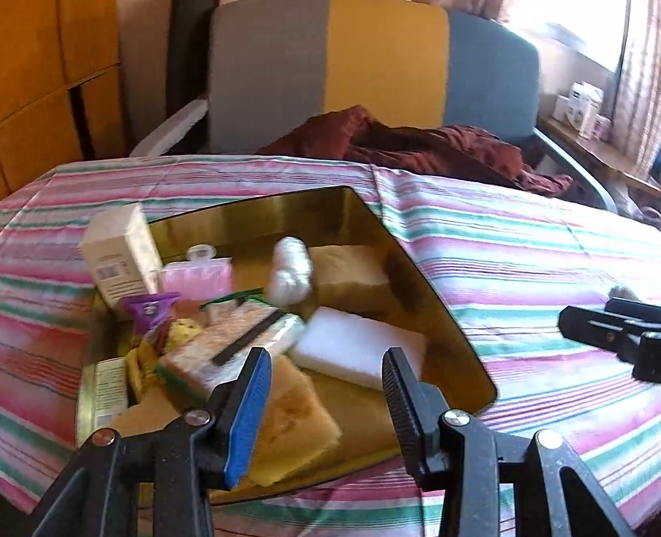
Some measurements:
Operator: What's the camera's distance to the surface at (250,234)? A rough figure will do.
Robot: 36 cm.
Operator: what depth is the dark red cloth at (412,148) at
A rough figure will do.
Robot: 62 cm.
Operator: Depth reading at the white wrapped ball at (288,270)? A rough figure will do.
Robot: 28 cm.
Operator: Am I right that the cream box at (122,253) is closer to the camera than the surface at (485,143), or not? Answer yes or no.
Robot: Yes.
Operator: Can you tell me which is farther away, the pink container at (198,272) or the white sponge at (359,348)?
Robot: The pink container.
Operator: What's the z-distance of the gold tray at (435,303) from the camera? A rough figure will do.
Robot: 25 cm.
